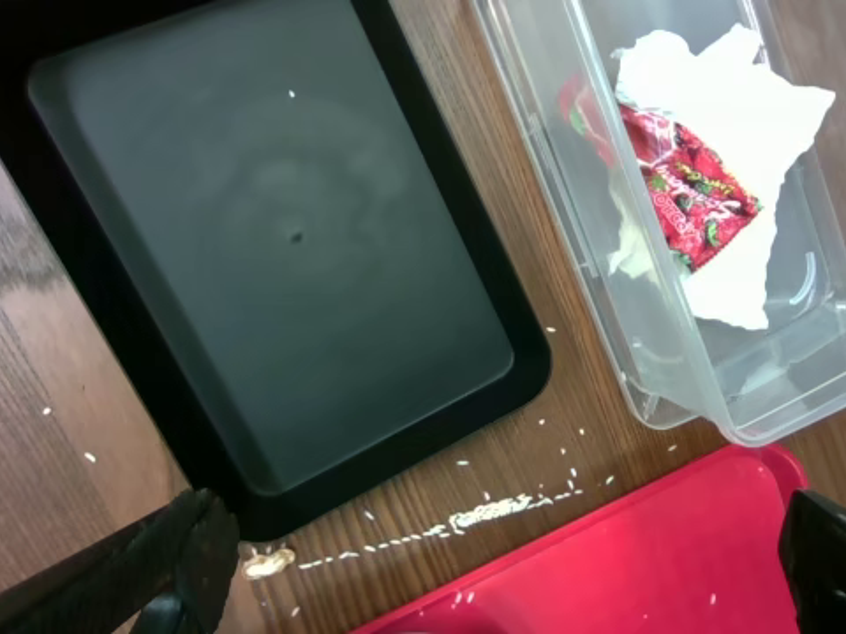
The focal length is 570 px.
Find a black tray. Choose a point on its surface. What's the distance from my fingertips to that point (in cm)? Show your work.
Where the fingertips would meet: at (502, 520), depth ≈ 9.5 cm
Black tray: at (321, 328), depth ≈ 31.6 cm
Ahead = object depth − fingertip depth = 31.6 − 9.5 = 22.1 cm
Right of the fingertips ≈ -10.2 cm
Down from the fingertips ≈ -2.8 cm
Distance = √(ahead² + right² + down²) = √(22.1² + (-10.2)² + (-2.8)²) = 24.5 cm
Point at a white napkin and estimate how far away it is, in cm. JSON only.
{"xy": [756, 115], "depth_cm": 33.8}
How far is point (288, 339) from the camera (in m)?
0.311
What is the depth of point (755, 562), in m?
0.392
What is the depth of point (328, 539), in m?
0.321
